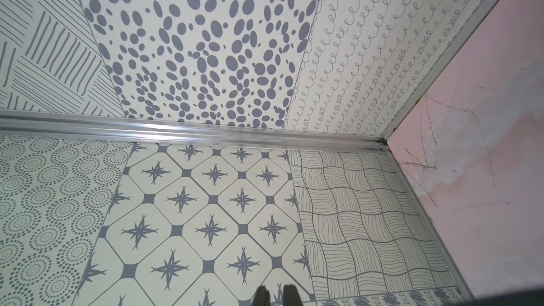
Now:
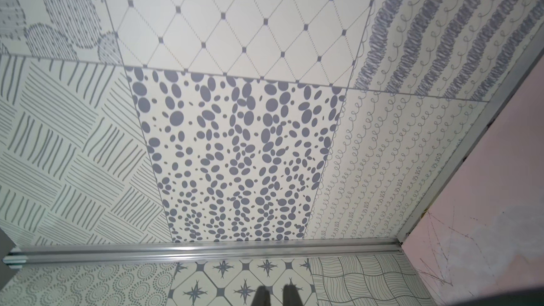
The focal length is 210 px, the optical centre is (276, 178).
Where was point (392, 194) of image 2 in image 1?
[390, 73]
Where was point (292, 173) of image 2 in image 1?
[274, 18]
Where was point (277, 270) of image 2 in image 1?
[252, 158]
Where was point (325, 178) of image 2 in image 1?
[315, 33]
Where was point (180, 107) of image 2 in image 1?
out of view
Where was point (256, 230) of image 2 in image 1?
[229, 111]
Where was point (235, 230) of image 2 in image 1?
[203, 107]
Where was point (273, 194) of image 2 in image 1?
[248, 54]
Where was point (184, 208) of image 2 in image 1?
[131, 64]
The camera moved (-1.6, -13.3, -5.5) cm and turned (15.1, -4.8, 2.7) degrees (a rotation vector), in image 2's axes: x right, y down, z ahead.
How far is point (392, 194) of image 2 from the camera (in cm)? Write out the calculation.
Same point in image 1: (390, 73)
Lens distortion: small, but non-square pixels can throw off triangulation
Estimated depth ≈ 50.5 cm
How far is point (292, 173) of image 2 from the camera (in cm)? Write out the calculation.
Same point in image 1: (274, 18)
Lens distortion: small, but non-square pixels can throw off triangulation
Estimated depth ≈ 43.7 cm
